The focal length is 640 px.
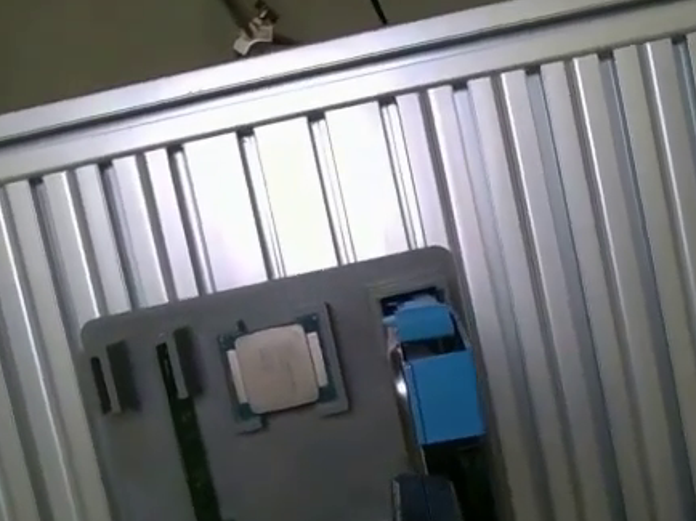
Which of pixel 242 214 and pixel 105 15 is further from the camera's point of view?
pixel 105 15

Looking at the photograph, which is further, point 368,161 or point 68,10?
point 68,10

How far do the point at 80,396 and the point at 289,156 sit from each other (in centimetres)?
17.7

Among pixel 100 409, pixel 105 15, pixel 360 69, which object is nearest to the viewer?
pixel 100 409

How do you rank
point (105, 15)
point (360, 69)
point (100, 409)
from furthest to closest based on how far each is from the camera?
1. point (105, 15)
2. point (360, 69)
3. point (100, 409)

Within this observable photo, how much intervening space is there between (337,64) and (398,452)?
0.689ft

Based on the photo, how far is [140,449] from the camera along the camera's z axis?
0.343 metres

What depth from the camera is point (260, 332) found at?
0.326m

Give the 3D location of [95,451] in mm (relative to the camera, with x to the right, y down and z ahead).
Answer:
(-142, 107, 353)

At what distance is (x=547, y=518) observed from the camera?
1.104ft

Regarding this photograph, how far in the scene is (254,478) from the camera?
338 mm

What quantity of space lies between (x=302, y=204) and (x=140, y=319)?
107 mm

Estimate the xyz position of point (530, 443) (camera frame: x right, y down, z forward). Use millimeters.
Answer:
(100, 101, 338)

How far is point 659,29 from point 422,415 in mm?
267

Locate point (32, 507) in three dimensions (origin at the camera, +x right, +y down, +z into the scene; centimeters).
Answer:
(-17.9, 14.0, 35.5)

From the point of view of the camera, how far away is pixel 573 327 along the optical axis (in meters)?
0.338

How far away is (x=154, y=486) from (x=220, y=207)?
0.157 meters

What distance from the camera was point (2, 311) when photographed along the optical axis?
1.180 feet

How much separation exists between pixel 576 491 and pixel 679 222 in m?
0.158

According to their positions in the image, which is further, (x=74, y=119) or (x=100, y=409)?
(x=74, y=119)

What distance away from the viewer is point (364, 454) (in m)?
0.335

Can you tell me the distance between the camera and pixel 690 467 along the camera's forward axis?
13.10 inches

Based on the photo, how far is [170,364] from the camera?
32.3 cm
